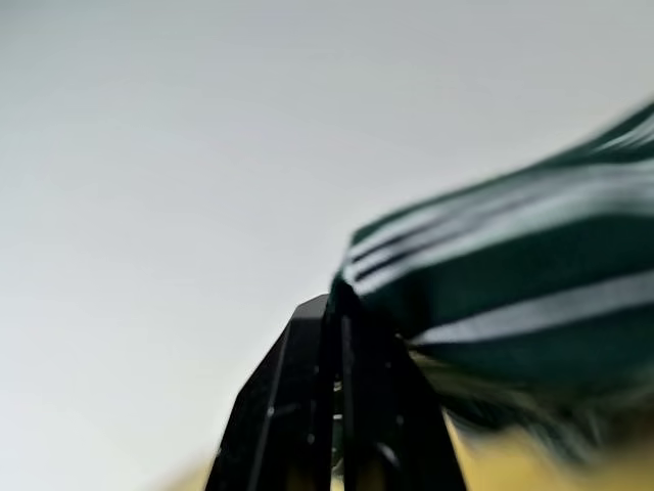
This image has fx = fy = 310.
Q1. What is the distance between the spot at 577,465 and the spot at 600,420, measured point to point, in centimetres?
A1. 3.1cm

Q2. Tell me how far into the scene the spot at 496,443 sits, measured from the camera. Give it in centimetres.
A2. 14.9cm

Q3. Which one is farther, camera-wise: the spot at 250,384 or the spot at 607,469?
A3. the spot at 607,469

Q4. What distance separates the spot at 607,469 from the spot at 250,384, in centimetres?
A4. 18.1cm

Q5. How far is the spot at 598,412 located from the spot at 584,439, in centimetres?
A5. 1.7cm

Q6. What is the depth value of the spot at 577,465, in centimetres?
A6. 14.7cm

